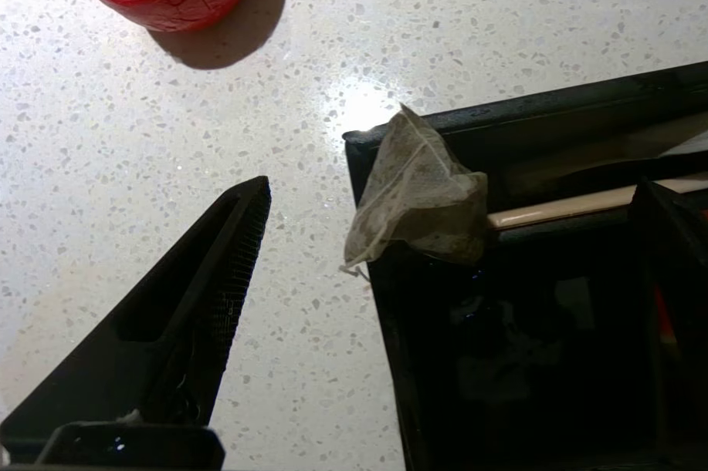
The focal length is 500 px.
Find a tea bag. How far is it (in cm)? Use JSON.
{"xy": [422, 203], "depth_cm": 12.3}
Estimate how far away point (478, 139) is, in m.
0.150
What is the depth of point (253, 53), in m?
0.239
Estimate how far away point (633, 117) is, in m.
0.156
